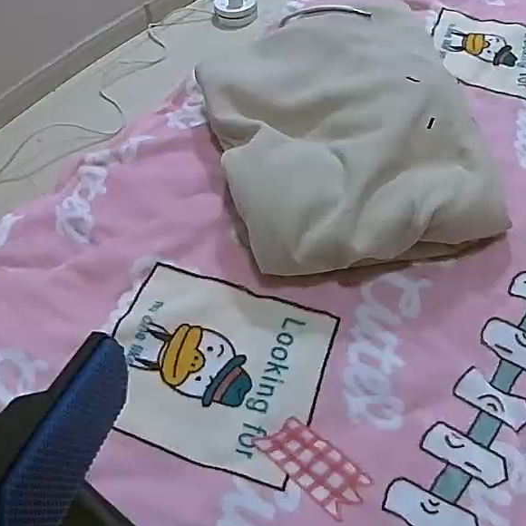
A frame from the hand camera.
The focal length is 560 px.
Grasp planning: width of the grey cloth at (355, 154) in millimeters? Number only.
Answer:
246
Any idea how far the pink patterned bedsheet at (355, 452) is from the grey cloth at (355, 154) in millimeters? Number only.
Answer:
267
